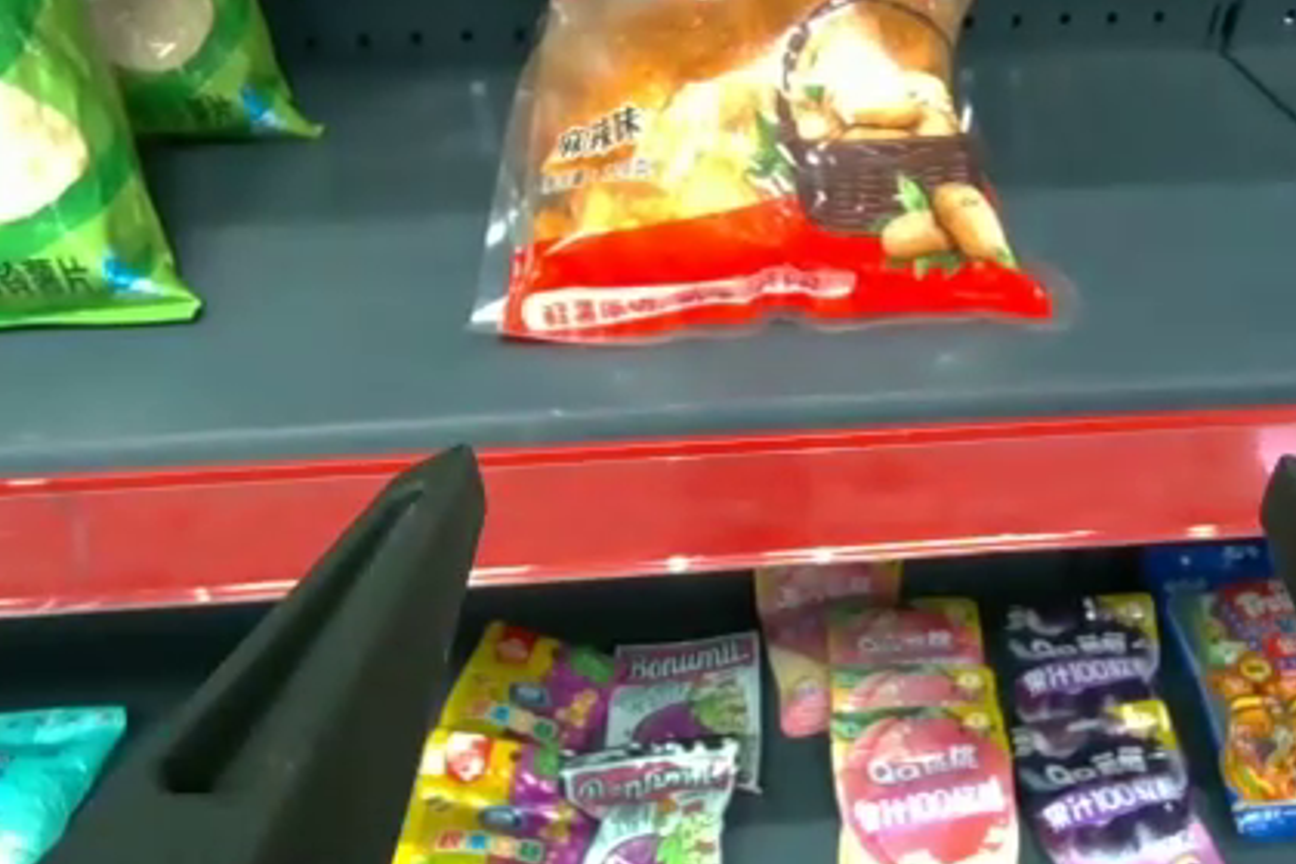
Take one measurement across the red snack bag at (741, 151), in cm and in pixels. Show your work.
True size ≈ 15.2 cm
Opposite edges: (507, 151), (976, 151)
Size in pixels = 976 - 507 = 469 px
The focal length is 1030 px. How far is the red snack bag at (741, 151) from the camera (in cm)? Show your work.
Distance = focal length * true size / size in pixels = 1030 * 15.2 / 469 = 33.4 cm
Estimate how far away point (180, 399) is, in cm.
30.5
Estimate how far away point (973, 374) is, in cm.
31.2
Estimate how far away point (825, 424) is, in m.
0.300
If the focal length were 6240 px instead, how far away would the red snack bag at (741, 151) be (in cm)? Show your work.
Distance = focal length * true size / size in pixels = 6240 * 15.2 / 469 = 202.2 cm
